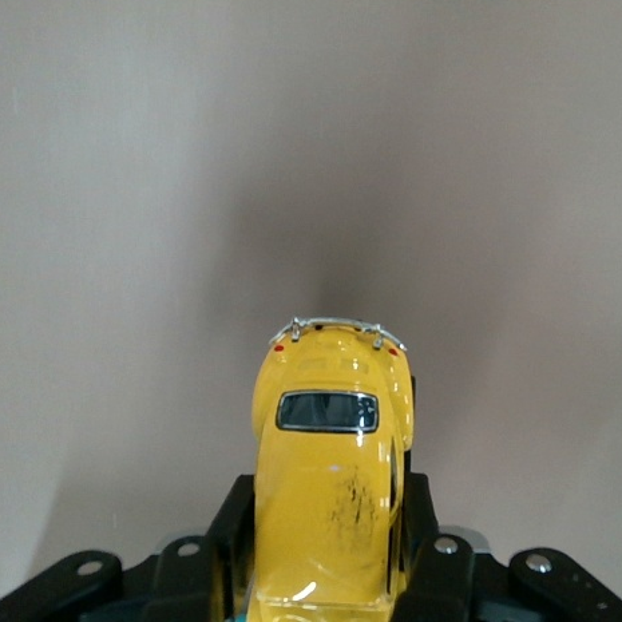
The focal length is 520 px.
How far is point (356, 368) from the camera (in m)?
0.134
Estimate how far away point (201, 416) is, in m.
0.370
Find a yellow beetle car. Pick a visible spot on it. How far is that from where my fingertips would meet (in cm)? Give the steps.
Where the fingertips would meet: pixel (330, 502), depth ≈ 16.4 cm
Yellow beetle car: pixel (333, 407), depth ≈ 12.7 cm
Ahead = object depth - fingertip depth = 12.7 - 16.4 = -3.7 cm
Right of the fingertips ≈ 0.3 cm
Down from the fingertips ≈ -3.8 cm
Distance = √(ahead² + right² + down²) = √((-3.7)² + 0.3² + (-3.8)²) = 5.3 cm
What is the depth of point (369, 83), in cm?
33.9
